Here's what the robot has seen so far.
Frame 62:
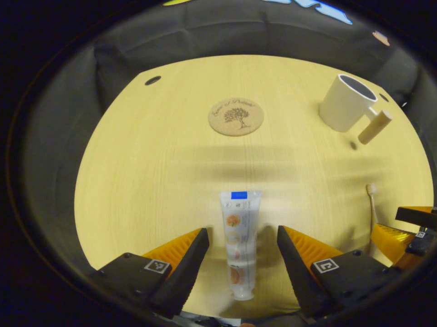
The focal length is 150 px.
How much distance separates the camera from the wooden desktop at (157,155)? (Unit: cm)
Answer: 24.7
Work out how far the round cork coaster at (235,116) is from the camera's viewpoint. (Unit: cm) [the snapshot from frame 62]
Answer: 25.5
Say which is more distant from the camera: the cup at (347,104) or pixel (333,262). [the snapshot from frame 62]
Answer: cup at (347,104)
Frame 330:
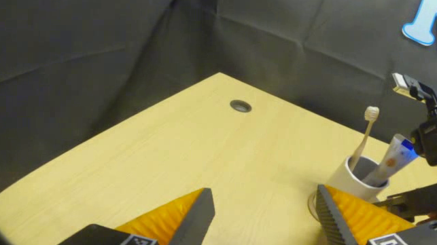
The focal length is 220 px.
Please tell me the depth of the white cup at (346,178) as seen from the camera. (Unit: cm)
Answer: 27.7
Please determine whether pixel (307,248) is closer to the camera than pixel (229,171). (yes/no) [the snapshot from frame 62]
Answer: yes
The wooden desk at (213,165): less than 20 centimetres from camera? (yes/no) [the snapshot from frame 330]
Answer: no
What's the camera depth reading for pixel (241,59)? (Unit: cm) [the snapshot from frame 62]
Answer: 40.0
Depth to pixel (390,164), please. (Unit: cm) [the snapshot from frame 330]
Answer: 24.1
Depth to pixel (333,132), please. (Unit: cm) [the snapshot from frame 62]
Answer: 21.6
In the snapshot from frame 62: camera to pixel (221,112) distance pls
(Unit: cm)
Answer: 26.4
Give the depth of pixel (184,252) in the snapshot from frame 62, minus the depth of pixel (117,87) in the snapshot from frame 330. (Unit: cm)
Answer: -76.4
